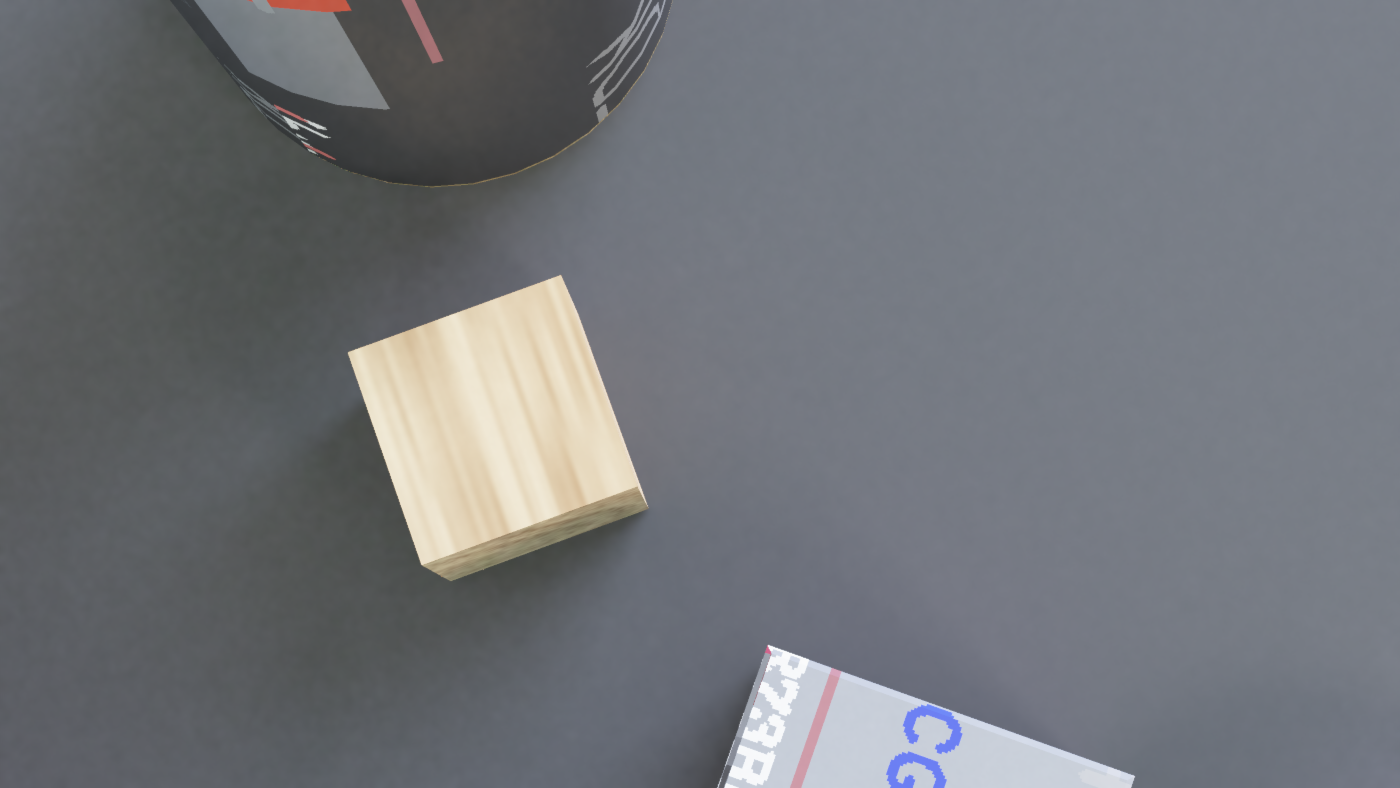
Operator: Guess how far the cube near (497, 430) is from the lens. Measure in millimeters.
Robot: 315 mm.
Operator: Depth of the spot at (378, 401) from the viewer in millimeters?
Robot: 316 mm.
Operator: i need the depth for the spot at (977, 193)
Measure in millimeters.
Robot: 347 mm.
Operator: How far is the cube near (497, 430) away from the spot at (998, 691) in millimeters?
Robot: 77 mm.
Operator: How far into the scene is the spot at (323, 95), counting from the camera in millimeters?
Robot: 300 mm.
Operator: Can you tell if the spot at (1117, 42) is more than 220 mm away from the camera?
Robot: Yes.
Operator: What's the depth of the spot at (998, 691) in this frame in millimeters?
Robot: 337 mm.
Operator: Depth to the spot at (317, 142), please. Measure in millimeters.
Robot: 333 mm.
